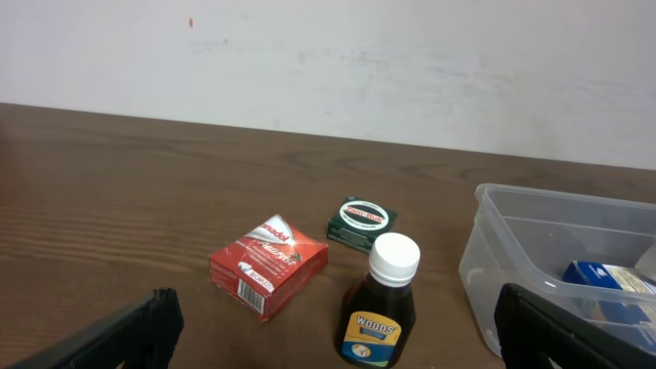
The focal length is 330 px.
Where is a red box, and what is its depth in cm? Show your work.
Position in the image: (262, 268)
Endpoints: (231, 295), (297, 232)
Apparent size = sqrt((297 - 231)^2 + (295 - 232)^2) = 91 px
Actual size ≈ 8.1 cm
Depth = focal length * actual size / apparent size = 330 * 8.1 / 91 = 29.4 cm
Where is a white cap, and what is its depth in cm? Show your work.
Position in the image: (395, 254)
Endpoints: (385, 285), (402, 234)
Apparent size = sqrt((402 - 385)^2 + (285 - 234)^2) = 54 px
Actual size ≈ 3.4 cm
Depth = focal length * actual size / apparent size = 330 * 3.4 / 54 = 20.8 cm
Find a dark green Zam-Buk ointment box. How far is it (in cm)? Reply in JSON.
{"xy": [363, 220], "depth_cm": 37.0}
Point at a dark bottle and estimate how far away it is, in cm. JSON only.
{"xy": [376, 319], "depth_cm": 22.1}
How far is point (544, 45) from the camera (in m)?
0.536
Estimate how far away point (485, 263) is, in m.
0.292
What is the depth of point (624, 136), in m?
0.619
